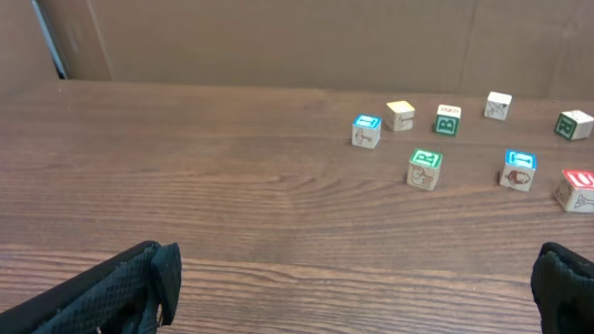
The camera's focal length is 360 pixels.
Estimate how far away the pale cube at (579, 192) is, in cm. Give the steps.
Physical span ≈ 4.4 cm
Opposite edges: (572, 211), (588, 171)
Span in pixels = √((588 - 572)² + (211 - 171)²) = 43 px
Depth = focal length · physical span / span in pixels = 360 · 4.4 / 43 = 36.8 cm
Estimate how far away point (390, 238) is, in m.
0.328
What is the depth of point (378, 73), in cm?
63.0
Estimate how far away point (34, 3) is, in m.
0.640
